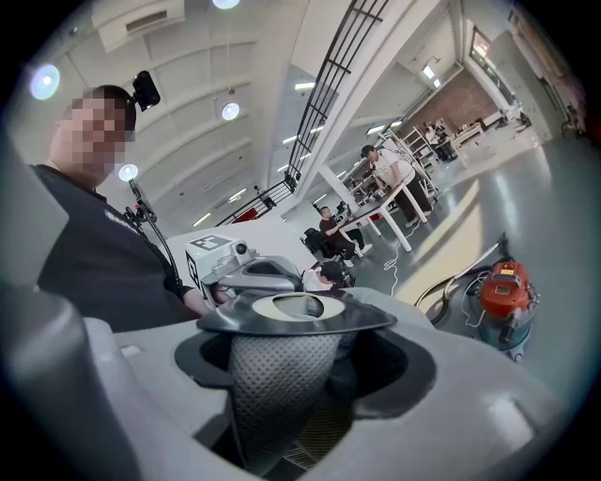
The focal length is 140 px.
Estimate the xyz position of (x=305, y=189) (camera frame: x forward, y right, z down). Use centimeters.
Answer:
(545.5, 11.0, -213.0)

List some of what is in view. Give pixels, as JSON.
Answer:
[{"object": "collar", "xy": [296, 315]}]

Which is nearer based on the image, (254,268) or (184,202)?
(254,268)

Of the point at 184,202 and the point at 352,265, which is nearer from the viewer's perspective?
the point at 352,265

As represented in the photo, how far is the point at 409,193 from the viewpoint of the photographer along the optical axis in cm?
179.7

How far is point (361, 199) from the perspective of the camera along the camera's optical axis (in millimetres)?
4143

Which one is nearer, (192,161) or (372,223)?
(372,223)

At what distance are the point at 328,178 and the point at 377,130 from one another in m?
2.42

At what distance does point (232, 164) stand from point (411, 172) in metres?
7.12

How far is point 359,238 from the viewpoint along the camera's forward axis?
2.72 metres

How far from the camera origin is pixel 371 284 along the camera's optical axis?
174.9 cm

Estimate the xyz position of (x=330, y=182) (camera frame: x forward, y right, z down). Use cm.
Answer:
(420.0, 84.9, -187.5)

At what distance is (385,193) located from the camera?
1861 mm

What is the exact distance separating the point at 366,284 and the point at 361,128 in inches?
169.95

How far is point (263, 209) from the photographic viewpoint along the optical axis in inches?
240.98

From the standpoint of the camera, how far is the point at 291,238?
452.0cm

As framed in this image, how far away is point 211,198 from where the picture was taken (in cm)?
671.3

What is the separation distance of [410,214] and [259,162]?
276.83 inches
